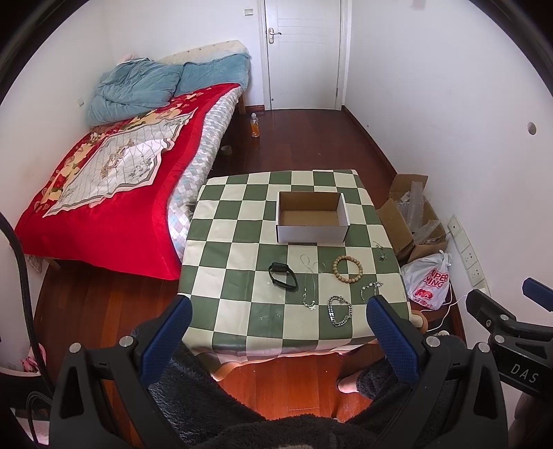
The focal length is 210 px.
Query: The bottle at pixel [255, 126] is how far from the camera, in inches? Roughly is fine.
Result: roughly 68 in
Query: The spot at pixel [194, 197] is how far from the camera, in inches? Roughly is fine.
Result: roughly 28 in
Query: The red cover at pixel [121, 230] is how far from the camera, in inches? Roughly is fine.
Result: roughly 24 in
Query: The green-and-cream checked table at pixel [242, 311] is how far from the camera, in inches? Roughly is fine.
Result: roughly 18 in
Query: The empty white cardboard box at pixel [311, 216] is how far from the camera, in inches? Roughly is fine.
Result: roughly 24 in
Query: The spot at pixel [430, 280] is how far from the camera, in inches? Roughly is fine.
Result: roughly 28 in
